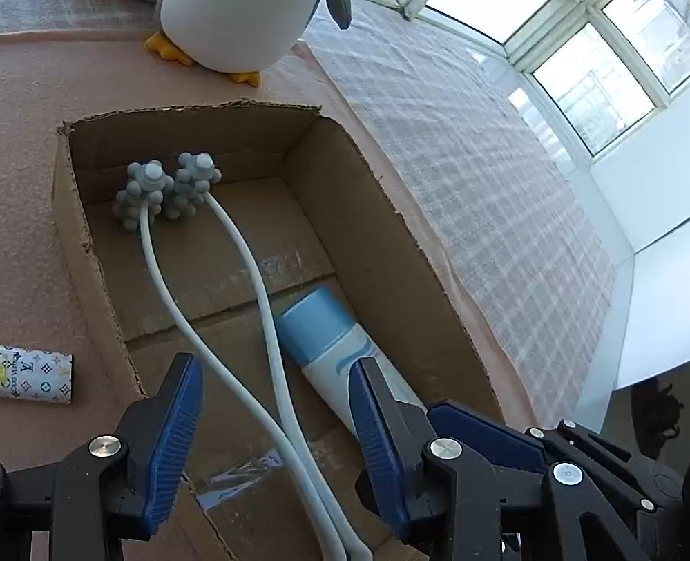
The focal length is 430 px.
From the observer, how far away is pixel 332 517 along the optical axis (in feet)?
0.605

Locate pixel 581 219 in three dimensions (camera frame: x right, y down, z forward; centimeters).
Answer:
(51.6, -12.0, 81.3)

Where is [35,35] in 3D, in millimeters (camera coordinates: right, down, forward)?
(-220, -180, 211)

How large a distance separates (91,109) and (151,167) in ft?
0.358

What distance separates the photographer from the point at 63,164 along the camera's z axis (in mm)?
134

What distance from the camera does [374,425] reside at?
0.095 m

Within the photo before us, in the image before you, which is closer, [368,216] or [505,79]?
[368,216]

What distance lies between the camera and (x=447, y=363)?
0.249 meters

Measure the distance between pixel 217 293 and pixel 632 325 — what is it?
34.64 inches

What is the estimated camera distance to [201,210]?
0.236m

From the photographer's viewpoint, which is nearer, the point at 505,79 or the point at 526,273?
the point at 526,273

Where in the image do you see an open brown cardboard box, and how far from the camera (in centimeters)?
(385,224), 25.4 centimeters

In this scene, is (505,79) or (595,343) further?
(505,79)

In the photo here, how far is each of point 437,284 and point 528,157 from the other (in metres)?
0.626

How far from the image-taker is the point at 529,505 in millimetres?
70

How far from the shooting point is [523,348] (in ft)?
1.350

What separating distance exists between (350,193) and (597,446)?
20.1 centimetres

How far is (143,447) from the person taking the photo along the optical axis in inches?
2.91
